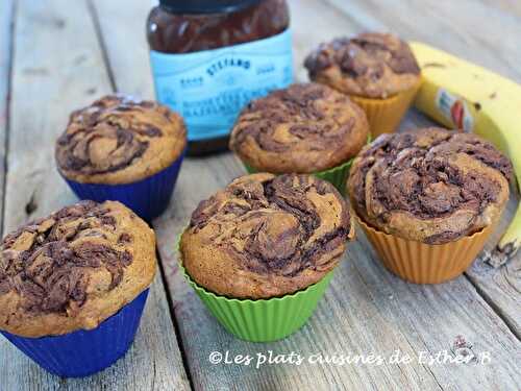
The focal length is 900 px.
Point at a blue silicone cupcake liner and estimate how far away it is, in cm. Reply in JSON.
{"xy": [135, 192], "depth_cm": 48.4}
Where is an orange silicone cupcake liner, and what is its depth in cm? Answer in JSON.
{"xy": [425, 254], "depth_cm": 42.4}
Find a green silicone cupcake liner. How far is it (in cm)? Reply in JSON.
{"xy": [263, 311], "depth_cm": 40.2}
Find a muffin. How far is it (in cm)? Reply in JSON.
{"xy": [265, 250], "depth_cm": 39.7}
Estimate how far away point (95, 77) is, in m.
0.67
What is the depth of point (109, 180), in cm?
47.2
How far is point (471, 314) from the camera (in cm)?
42.6
